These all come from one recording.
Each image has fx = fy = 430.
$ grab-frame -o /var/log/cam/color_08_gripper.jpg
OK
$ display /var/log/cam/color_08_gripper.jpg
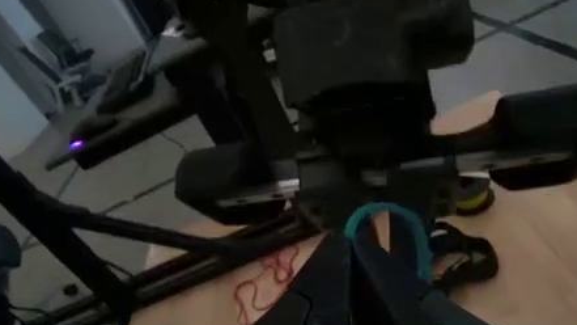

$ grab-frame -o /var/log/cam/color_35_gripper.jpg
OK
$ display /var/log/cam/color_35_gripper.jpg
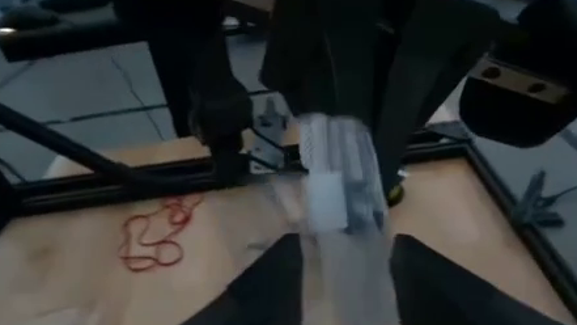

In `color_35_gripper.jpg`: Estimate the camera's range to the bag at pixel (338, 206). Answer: 11.6 centimetres
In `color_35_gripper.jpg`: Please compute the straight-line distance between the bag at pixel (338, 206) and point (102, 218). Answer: 61.3 centimetres
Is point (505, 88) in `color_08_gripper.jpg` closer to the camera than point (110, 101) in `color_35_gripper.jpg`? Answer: yep
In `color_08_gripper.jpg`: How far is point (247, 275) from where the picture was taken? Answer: 67.1 centimetres
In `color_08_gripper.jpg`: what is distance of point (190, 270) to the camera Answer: 72.3 centimetres
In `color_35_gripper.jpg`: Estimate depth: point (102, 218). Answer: 64.8 centimetres
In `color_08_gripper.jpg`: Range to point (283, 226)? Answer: 71.9 centimetres
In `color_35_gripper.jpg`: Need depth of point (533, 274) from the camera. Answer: 45.3 centimetres
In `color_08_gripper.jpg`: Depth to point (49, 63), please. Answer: 502.7 centimetres
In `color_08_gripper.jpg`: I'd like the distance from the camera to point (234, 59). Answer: 53.5 centimetres
